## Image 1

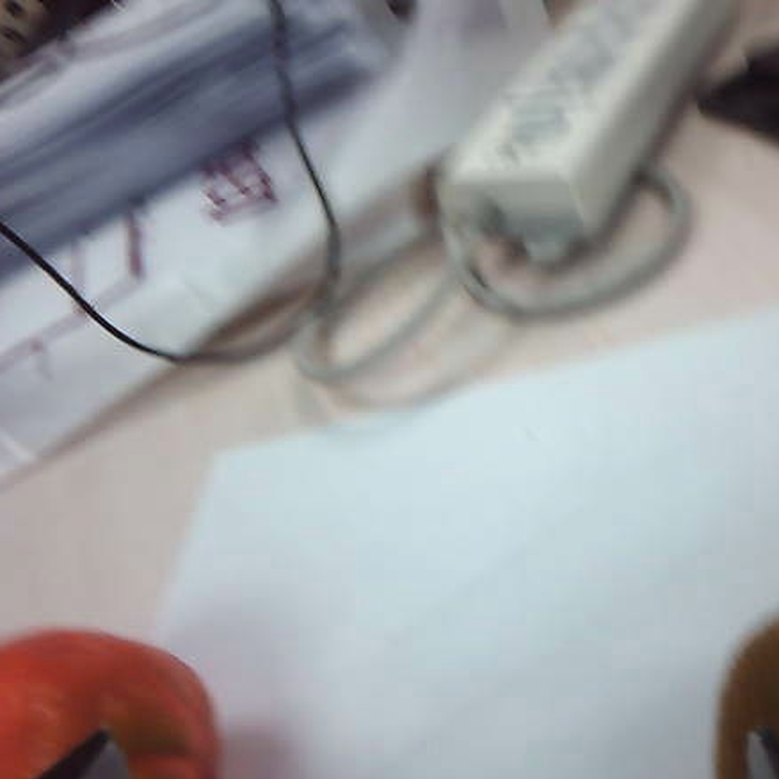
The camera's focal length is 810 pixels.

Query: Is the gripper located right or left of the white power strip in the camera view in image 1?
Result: Left
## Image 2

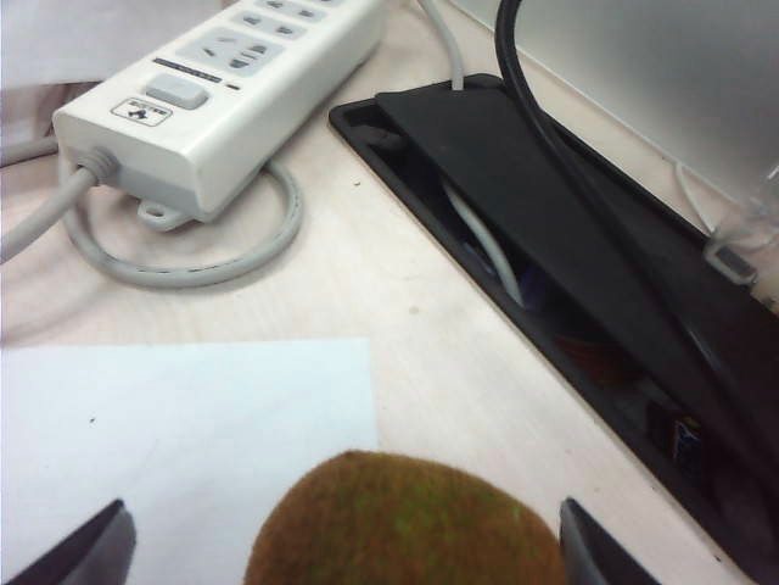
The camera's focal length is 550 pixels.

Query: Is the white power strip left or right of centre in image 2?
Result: Left
